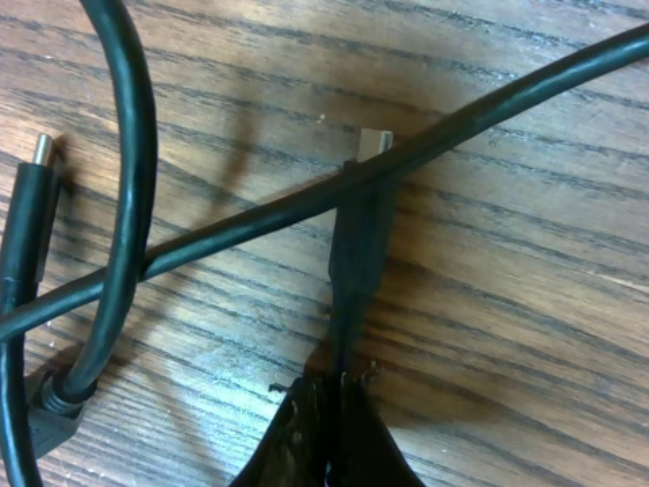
The spot at x=563, y=84 lies at roughly 7.3 cm from the camera.
Looking through the camera, the spot at x=454, y=153 is about 8.1 cm away.
From where the picture was taken, the spot at x=503, y=236 is about 8.3 cm away.
Relative to the camera, the spot at x=76, y=387 sits at a depth of 9.0 cm.
The spot at x=279, y=164 sits 8.7 cm from the camera.
The estimated depth of the spot at x=291, y=39 from the camera is 8.1 cm.
The Euclidean distance from the spot at x=563, y=84 to the spot at x=76, y=387 measures 10.8 cm.
